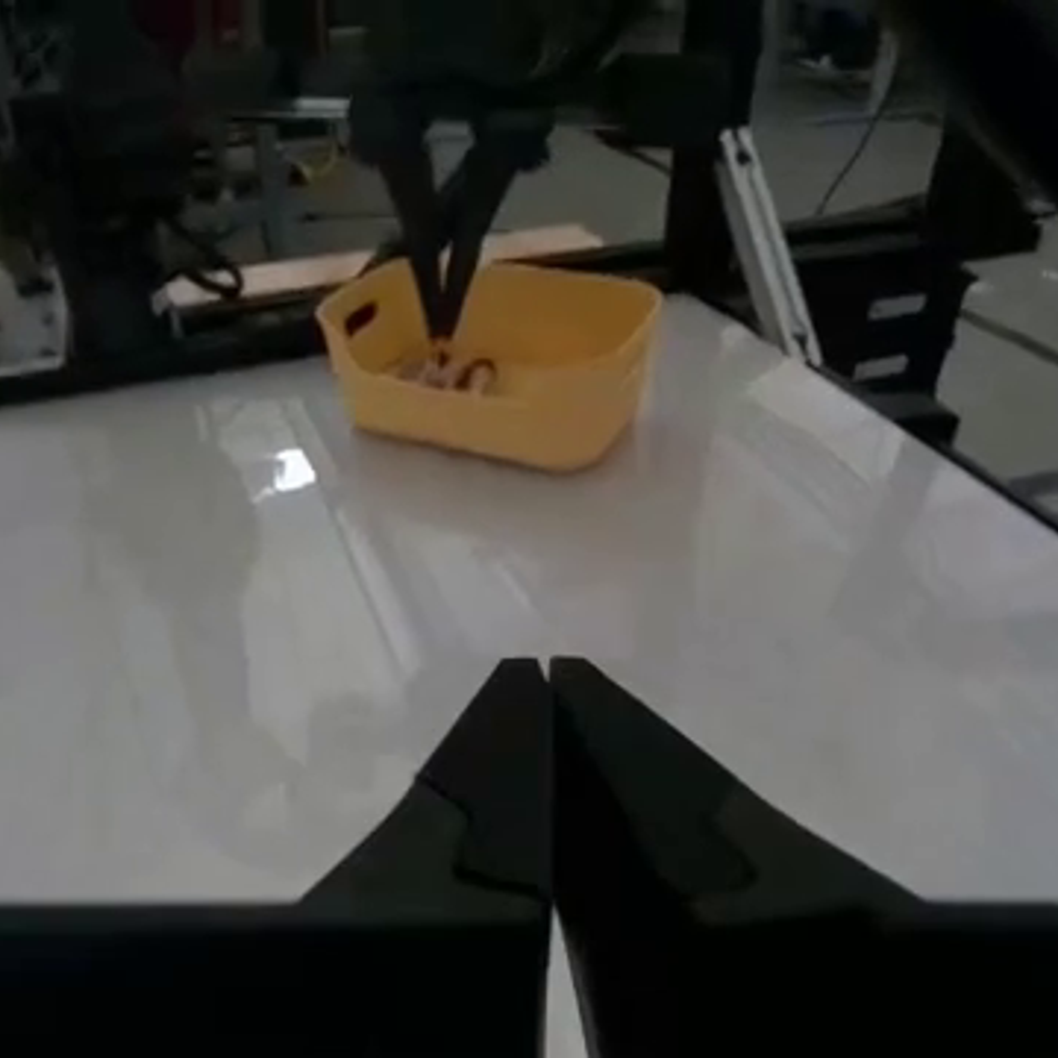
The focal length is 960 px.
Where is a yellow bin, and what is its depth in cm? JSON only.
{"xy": [556, 324], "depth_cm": 49.5}
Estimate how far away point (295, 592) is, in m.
0.379
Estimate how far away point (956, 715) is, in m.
0.312
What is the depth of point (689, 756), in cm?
7.8
